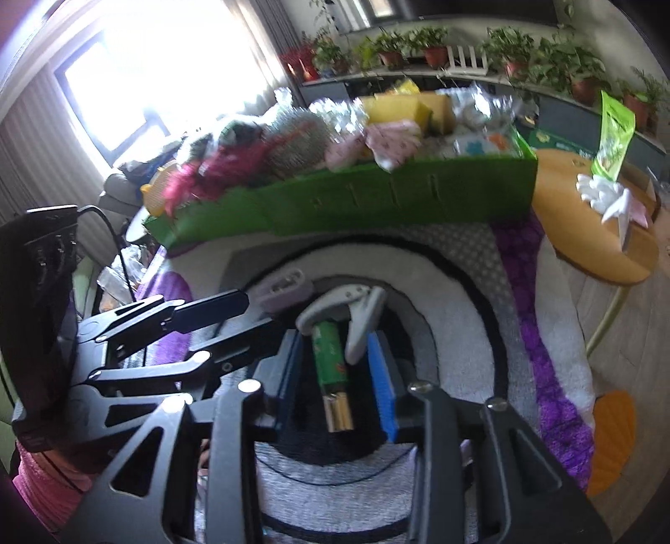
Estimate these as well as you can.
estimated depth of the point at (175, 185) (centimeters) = 23
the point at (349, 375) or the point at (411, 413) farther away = point at (349, 375)
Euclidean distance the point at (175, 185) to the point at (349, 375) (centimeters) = 25
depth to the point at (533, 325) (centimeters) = 14
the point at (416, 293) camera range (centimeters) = 19
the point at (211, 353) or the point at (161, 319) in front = point at (211, 353)
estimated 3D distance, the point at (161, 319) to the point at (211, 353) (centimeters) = 7
